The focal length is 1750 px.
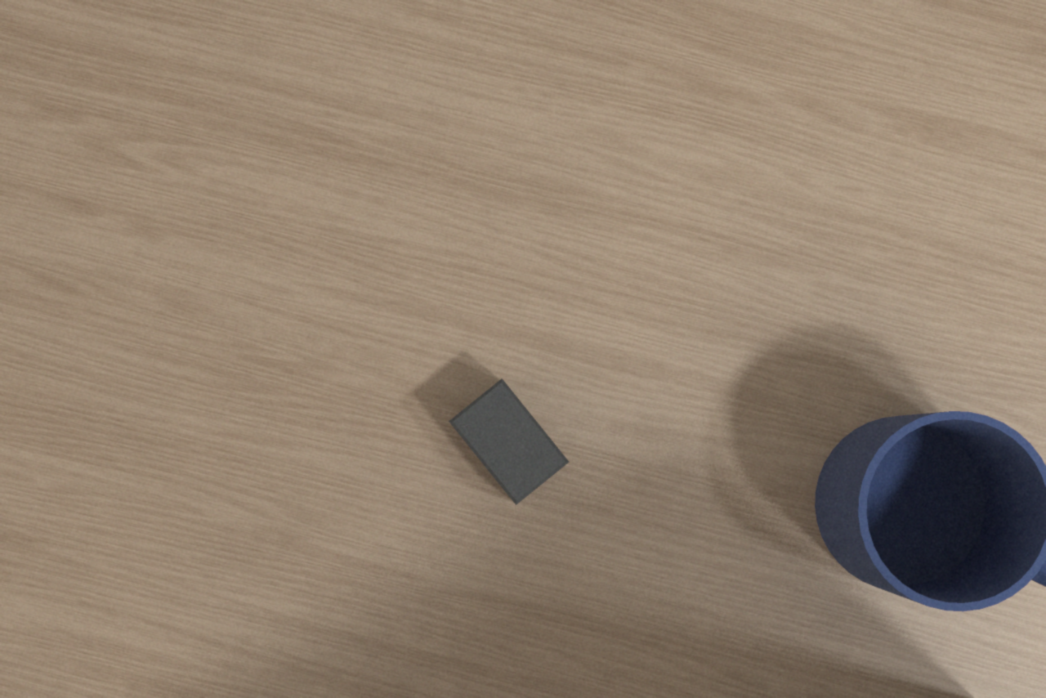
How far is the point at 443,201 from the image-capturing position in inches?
28.65

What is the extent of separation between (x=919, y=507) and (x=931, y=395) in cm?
4.7

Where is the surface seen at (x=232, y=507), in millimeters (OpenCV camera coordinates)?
(-120, 65, 720)

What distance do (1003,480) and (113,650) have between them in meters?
0.36

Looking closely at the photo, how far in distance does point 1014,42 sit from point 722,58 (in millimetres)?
123

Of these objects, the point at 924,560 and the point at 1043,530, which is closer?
the point at 1043,530

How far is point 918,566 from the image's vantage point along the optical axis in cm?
71.7

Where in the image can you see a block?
(508, 441)

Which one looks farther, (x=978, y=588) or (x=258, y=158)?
(x=258, y=158)

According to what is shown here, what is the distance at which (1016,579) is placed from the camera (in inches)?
25.04

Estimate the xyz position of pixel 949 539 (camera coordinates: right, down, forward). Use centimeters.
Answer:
(17.5, 7.8, 71.8)

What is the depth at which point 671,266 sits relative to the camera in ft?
2.38

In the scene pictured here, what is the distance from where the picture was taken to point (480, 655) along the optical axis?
28.23 inches

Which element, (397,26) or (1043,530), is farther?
(397,26)

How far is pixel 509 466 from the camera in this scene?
0.69 meters

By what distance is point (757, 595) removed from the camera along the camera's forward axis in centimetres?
72.0

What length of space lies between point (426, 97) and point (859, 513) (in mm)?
251

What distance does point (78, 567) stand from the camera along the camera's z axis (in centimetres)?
71.8
